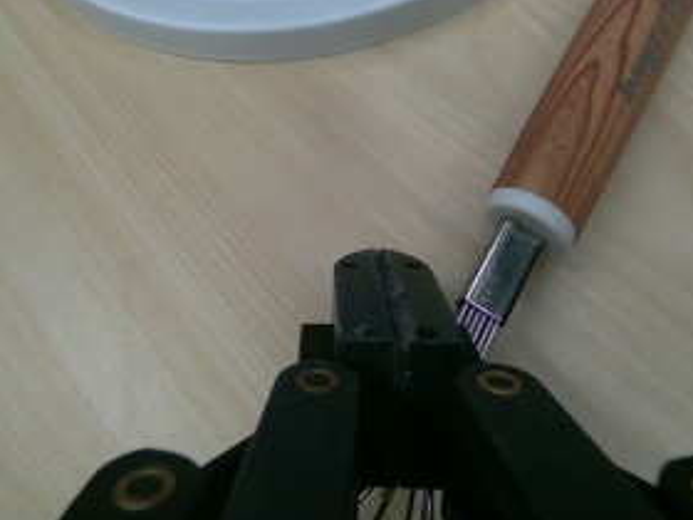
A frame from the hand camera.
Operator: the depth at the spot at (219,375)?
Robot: 12.6 cm.
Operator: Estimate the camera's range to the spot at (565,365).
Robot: 12.1 cm.
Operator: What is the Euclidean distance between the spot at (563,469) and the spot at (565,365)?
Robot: 7.0 cm.
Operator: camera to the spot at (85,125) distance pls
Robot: 15.0 cm.
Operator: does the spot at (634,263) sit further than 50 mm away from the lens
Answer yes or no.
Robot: Yes.
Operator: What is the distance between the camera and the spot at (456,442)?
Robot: 7.1 cm.
